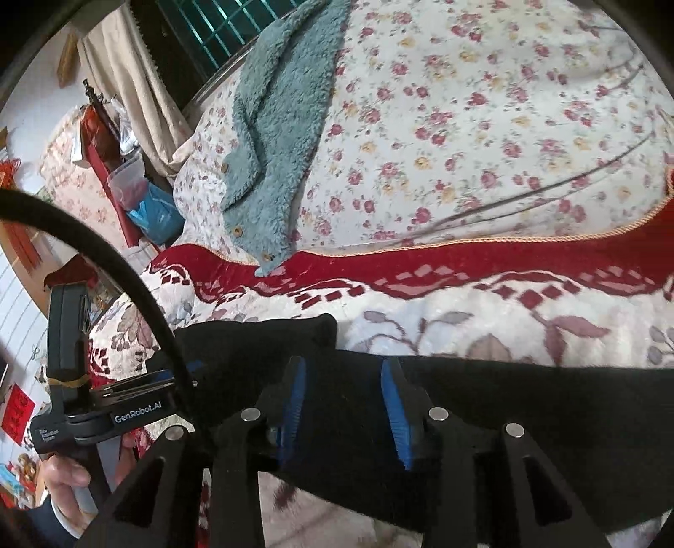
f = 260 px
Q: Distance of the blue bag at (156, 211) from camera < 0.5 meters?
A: No.
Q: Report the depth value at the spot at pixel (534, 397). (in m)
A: 0.116 meters.
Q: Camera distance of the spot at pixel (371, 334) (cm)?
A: 26.3 centimeters.
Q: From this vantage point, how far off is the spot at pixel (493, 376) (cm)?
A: 14.0 centimeters.
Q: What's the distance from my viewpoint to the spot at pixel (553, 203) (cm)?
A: 24.8 centimeters.
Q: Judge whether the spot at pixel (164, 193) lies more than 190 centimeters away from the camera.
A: No.
